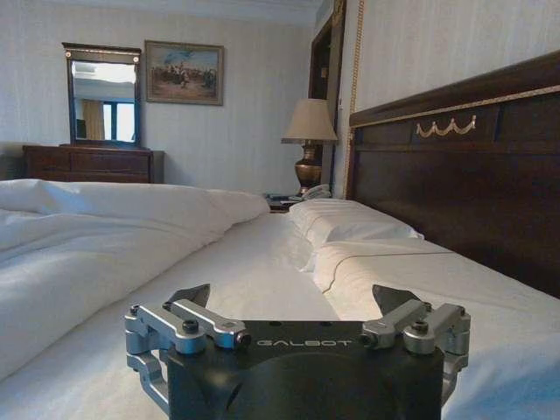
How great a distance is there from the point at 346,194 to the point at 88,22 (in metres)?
3.179

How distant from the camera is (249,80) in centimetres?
367.2

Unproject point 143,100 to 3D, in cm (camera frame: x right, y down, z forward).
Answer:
(-139.4, -118.3, 359.0)

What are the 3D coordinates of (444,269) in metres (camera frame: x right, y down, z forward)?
(0.401, 0.137, 0.813)

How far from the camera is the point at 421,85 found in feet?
4.731

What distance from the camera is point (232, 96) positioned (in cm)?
368.2

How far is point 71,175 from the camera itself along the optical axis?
3.210 m

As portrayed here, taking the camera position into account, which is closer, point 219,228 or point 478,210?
point 478,210

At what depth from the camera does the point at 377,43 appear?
1.927 metres

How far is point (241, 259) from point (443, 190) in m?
0.745

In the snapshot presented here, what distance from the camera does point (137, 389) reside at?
51.7cm

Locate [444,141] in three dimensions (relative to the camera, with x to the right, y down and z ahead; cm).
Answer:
(58.7, -24.9, 118.9)

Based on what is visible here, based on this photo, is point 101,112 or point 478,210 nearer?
point 478,210

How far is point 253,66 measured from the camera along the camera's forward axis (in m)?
3.651

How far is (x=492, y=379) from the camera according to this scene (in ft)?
1.481

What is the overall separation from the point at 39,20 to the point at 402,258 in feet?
13.596

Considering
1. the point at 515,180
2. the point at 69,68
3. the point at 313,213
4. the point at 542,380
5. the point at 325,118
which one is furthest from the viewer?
the point at 69,68

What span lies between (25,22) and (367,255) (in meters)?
4.145

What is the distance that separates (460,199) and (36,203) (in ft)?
3.873

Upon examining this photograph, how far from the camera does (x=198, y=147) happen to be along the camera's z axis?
3739 mm

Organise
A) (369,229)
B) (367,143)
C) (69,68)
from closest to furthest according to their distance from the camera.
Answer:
(369,229)
(367,143)
(69,68)

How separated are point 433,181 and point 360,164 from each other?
0.770m

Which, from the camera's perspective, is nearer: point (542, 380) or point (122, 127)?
point (542, 380)
